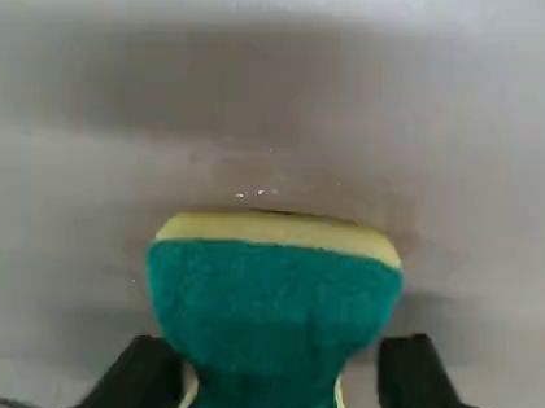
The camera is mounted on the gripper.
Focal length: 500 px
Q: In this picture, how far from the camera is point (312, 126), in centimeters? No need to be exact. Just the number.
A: 15
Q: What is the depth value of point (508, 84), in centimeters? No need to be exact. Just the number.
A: 14
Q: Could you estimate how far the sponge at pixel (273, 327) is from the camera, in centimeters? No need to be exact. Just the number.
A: 13
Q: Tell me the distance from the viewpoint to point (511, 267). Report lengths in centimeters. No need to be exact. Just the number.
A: 16
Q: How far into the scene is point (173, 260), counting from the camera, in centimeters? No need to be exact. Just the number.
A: 13
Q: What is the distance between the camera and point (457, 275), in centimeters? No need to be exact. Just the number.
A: 16
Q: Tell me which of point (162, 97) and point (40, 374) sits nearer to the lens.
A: point (162, 97)
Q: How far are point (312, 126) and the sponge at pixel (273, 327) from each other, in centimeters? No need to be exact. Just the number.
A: 6
